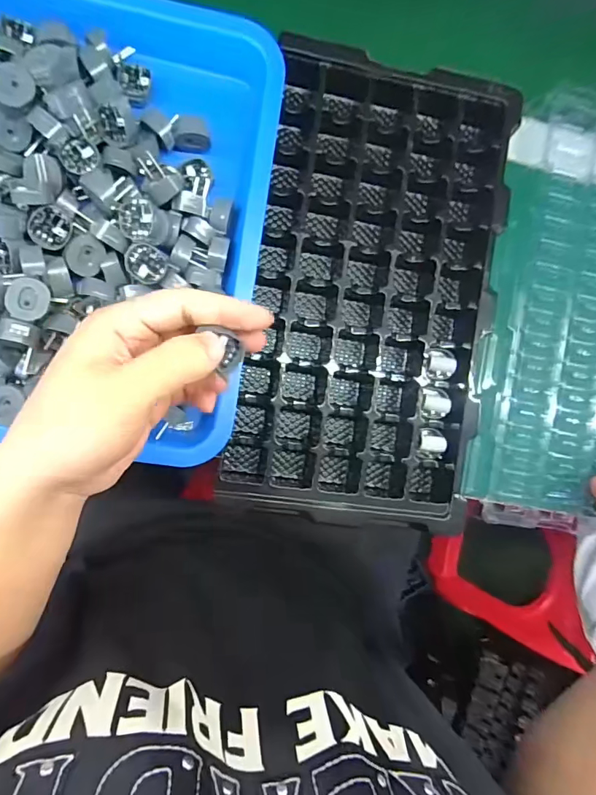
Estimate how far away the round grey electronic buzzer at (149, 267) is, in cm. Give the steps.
Endpoints: (124, 265), (169, 265)
Real size ≈ 3.3 cm
Apparent size = 169 − 124 = 45 px
Focal length ≈ 430 px
Distance = focal length × real size ÷ apparent size = 430 × 3.3 ÷ 45 = 31.5 cm
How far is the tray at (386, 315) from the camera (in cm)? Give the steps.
Endpoints: (402, 71), (337, 520)
Real size ≈ 36.7 cm
Apparent size = √((402 − 337)² + (520 − 71)²) = 454 px
Distance = focal length × real size ÷ apparent size = 430 × 36.7 ÷ 454 = 34.8 cm
